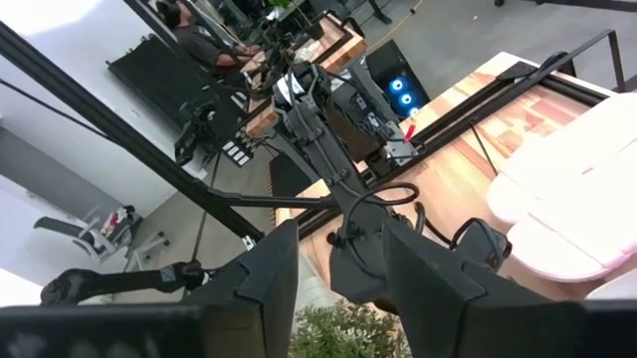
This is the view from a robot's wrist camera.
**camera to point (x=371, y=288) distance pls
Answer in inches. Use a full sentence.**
By my estimate, point (x=371, y=288) is 11.3 in from the camera.

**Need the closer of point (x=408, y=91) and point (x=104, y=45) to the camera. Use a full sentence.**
In the comparison between point (x=408, y=91) and point (x=104, y=45), the closer to the camera is point (x=408, y=91).

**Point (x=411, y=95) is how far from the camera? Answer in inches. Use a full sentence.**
The camera sees point (x=411, y=95) at a depth of 80.8 in.

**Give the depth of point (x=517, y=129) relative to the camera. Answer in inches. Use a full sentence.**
The range from the camera to point (x=517, y=129) is 24.6 in.

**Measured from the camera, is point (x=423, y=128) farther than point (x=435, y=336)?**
yep

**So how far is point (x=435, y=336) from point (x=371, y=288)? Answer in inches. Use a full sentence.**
The distance of point (x=435, y=336) from point (x=371, y=288) is about 8.9 in.

